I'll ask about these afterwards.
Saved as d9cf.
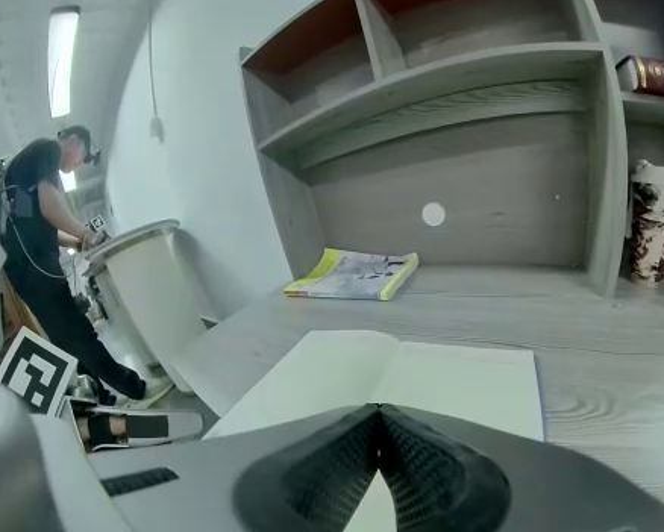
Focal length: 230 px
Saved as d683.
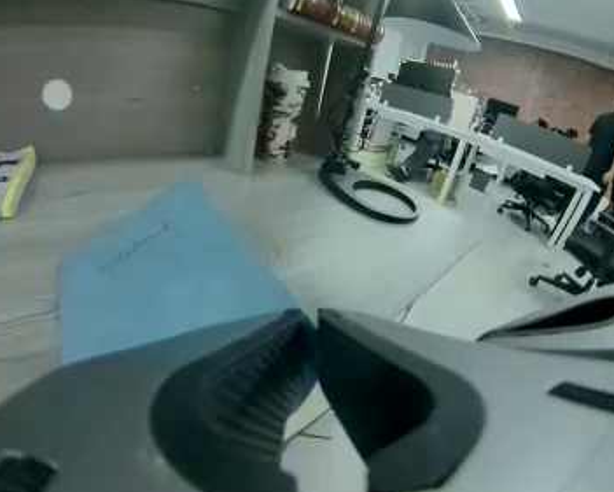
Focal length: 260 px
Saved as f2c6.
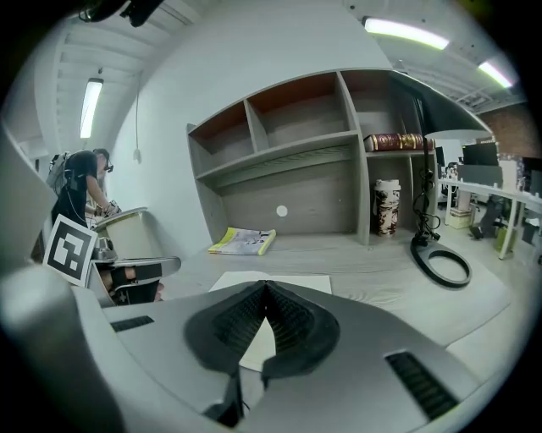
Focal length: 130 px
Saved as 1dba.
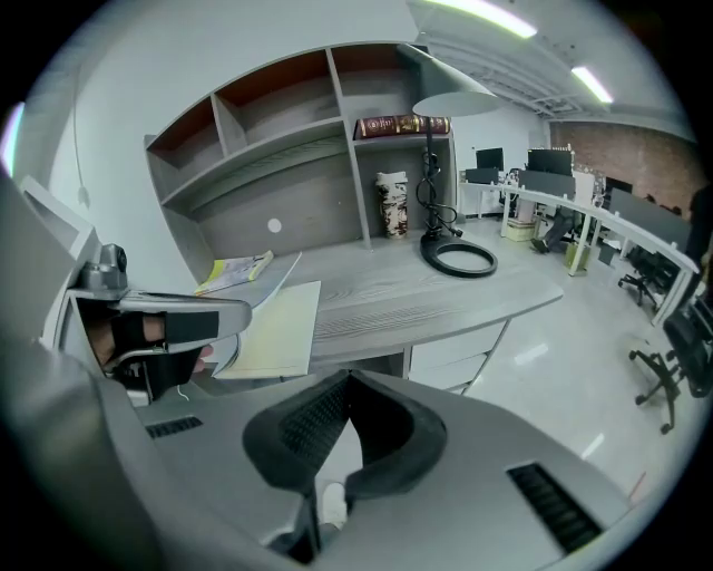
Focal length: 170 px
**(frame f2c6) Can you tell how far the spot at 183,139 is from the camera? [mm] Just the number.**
620

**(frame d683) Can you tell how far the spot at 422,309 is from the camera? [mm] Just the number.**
1258

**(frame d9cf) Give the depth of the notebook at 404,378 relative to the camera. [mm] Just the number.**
196

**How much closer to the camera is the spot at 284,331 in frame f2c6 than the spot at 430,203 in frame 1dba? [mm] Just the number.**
280

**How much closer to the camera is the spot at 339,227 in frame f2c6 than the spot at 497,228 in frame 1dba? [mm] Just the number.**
1837

